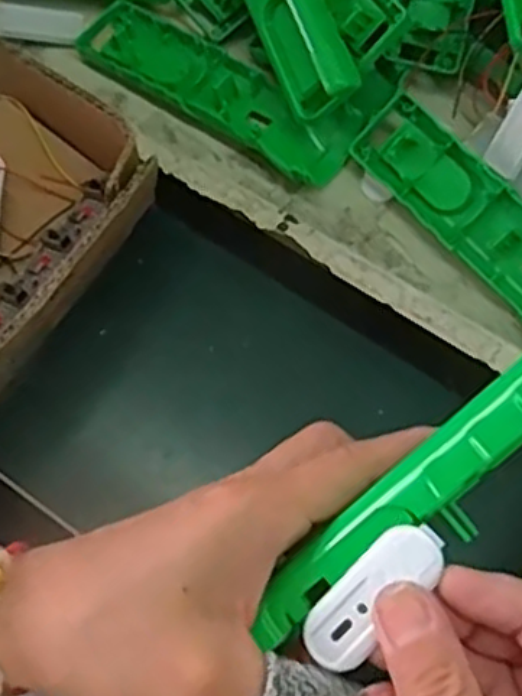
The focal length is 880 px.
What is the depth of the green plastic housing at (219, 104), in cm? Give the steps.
Opposite edges: (82, 34), (349, 156)
Real size ≈ 16.0 cm
Apparent size = √((349 − 82)² + (156 − 34)²) = 294 px
Depth = focal length × real size ÷ apparent size = 880 × 16.0 ÷ 294 = 47.9 cm
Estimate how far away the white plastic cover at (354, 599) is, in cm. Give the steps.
Opposite edges: (433, 530), (312, 660)
Real size ≈ 5.0 cm
Apparent size = √((433 − 312)² + (660 − 530)²) = 178 px
Depth = focal length × real size ÷ apparent size = 880 × 5.0 ÷ 178 = 24.7 cm
